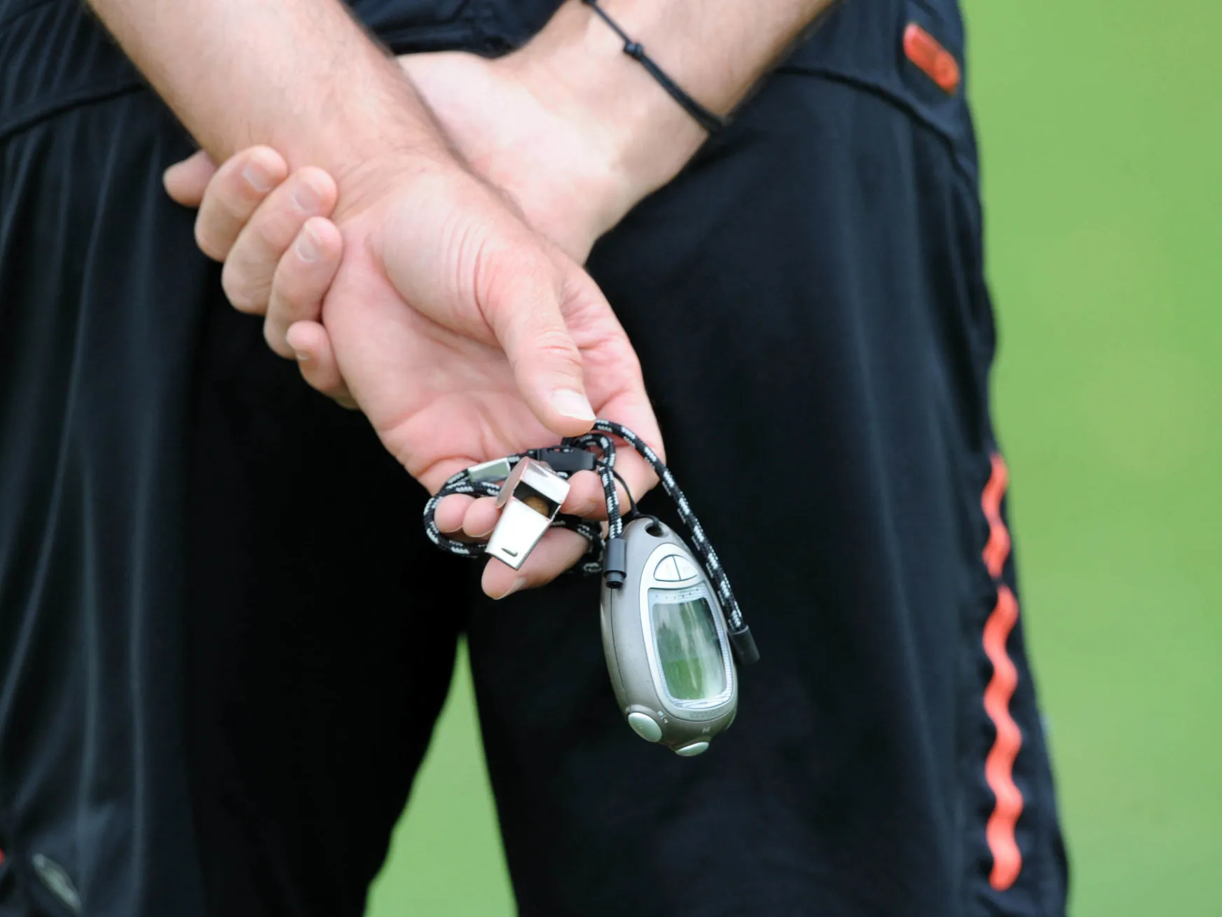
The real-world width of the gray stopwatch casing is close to 39 mm.
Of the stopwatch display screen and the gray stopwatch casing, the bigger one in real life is the gray stopwatch casing.
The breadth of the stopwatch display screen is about 21 mm.
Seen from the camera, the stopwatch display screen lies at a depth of 725 mm.
